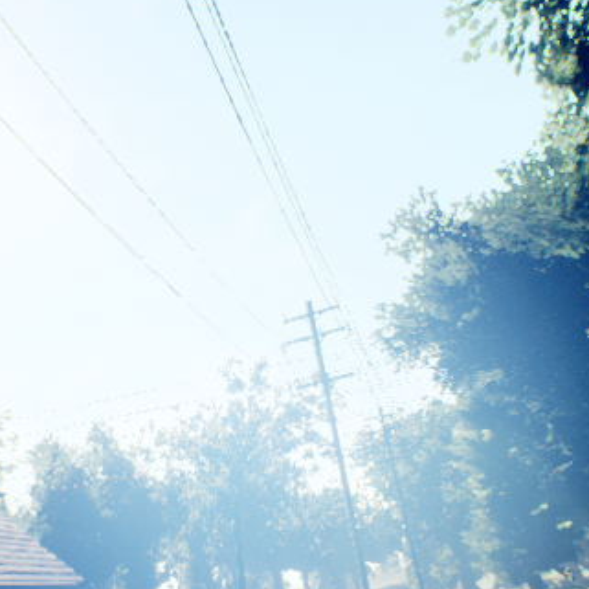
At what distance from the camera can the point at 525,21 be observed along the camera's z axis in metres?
23.8

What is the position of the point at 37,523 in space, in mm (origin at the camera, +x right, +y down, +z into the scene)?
(-27324, 24410, 56715)

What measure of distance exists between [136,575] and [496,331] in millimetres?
51779

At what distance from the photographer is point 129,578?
66.7m

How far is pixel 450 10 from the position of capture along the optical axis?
23.9 meters

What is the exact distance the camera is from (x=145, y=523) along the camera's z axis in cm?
6991

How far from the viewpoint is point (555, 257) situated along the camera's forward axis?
4801 centimetres

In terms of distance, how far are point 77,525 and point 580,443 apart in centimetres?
5323

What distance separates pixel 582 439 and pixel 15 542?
53.5 m

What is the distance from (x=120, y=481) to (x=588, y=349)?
164 ft

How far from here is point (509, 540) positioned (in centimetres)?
5930

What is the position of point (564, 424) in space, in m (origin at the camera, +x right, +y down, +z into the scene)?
(23.90, 12.24, 55.47)

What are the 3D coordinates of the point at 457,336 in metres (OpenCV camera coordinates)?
(11.89, 3.55, 45.96)

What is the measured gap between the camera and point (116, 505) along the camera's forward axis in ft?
203

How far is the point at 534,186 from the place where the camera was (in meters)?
30.2

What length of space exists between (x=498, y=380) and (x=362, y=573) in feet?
127

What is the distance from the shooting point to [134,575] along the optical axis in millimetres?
67415

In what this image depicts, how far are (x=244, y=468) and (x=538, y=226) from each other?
25.4m
